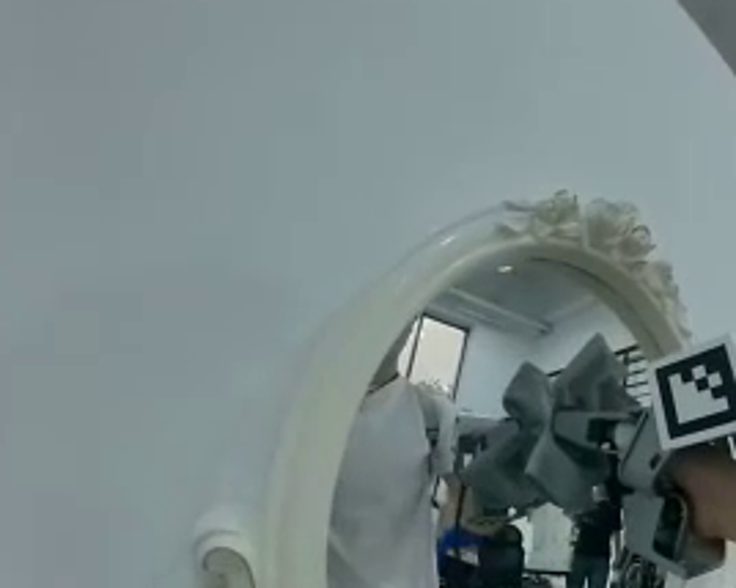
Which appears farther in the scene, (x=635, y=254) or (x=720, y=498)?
(x=635, y=254)

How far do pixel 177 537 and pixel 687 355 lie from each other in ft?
1.264

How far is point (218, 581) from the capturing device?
25.4 cm

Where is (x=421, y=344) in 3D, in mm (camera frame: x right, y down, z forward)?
(49, 47, 388)

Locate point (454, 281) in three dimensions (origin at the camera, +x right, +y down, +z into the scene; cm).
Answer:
(7.6, -1.3, 37.5)

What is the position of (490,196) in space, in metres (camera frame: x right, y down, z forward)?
(0.123, -0.106, 0.431)

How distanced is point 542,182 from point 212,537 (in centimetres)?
47.2

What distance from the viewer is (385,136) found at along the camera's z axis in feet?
1.406

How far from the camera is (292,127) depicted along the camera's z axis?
41.0cm

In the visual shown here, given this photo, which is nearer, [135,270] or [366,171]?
[135,270]

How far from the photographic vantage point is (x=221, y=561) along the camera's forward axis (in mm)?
251

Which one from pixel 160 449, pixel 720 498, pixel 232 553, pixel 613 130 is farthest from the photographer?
pixel 613 130

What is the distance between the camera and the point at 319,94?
1.411 ft

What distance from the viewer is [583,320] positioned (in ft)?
1.499

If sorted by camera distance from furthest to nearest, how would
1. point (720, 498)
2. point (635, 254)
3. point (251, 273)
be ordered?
point (635, 254) → point (251, 273) → point (720, 498)

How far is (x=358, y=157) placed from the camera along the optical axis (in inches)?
16.22

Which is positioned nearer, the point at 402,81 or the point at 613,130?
the point at 402,81

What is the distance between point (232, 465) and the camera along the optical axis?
30.6 cm

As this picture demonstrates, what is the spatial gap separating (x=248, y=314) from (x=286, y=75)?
249mm

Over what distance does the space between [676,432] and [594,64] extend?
659mm

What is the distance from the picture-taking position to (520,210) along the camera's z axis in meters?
0.411

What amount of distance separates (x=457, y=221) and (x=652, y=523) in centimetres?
31.3

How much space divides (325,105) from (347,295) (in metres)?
0.200
